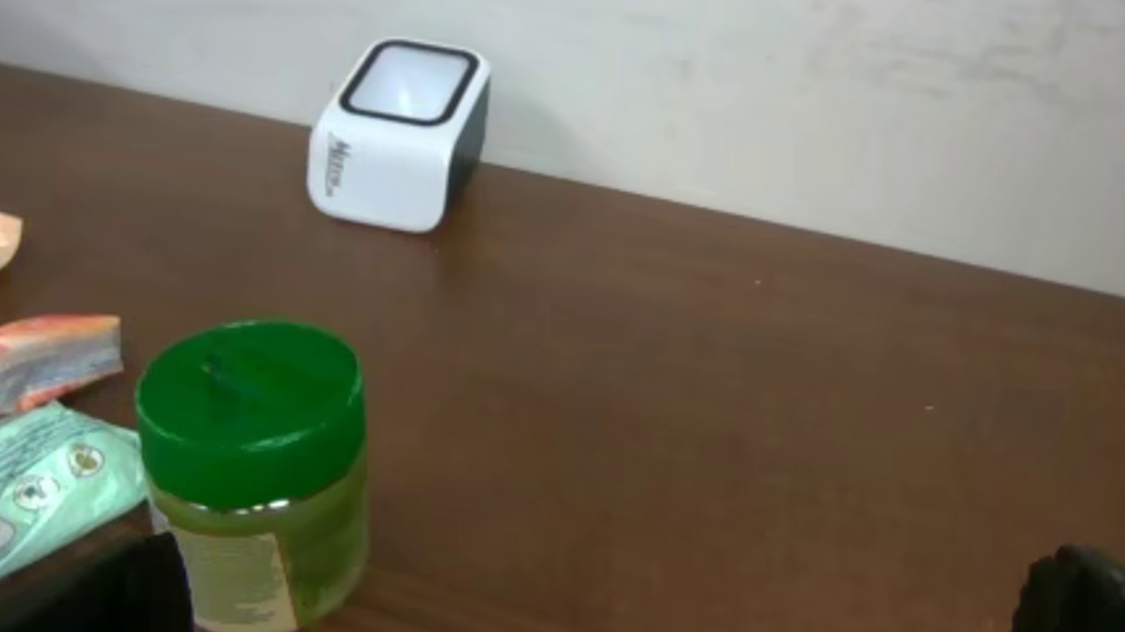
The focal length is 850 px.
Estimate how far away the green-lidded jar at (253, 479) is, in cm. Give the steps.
Real span ≈ 6.1 cm
Edges: (149, 492), (363, 467)
Span in the image = √((363 − 149)² + (492 − 467)²) = 215 px
Depth = focal length × real span ÷ span in the image = 850 × 6.1 ÷ 215 = 24.1 cm
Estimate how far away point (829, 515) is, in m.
0.364
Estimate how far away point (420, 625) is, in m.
0.292
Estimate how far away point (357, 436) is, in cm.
26.6
